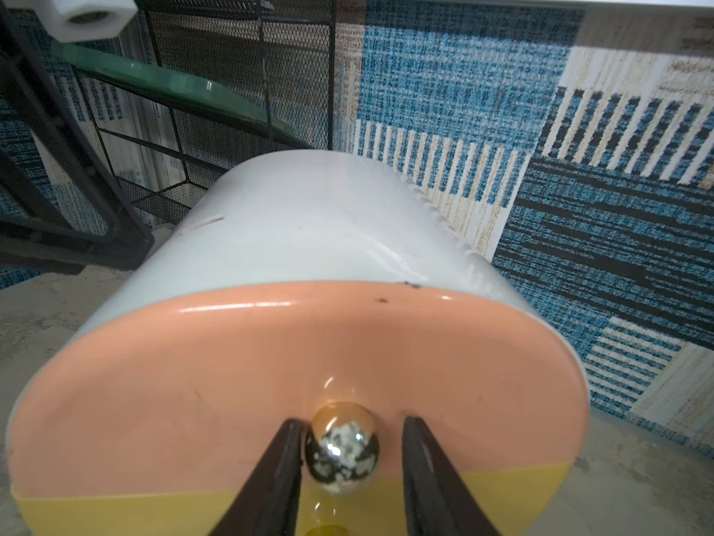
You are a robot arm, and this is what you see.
How far is the shiny gold knob @ (341, 447) from the spot at (464, 120)? (in centimeters) Leave out the unit.
Answer: 35.4
I need to know which is nearer the camera, the spot at (464, 120) or the spot at (205, 424).
Answer: spot at (205, 424)
camera to the spot at (558, 150) distance pls
(in centimeters) Leave out the unit.
Answer: 31.8
Tell me how far into the scene the shiny gold knob @ (341, 447) sits, measured from the camera. (in centimeters) Leave out the unit.
Answer: 8.5
Give me the depth of the spot at (488, 508). (in centimeters) Leave out the unit.
Answer: 11.4
camera to the spot at (129, 499) distance pls
(in centimeters) Leave out the unit.
Answer: 9.8
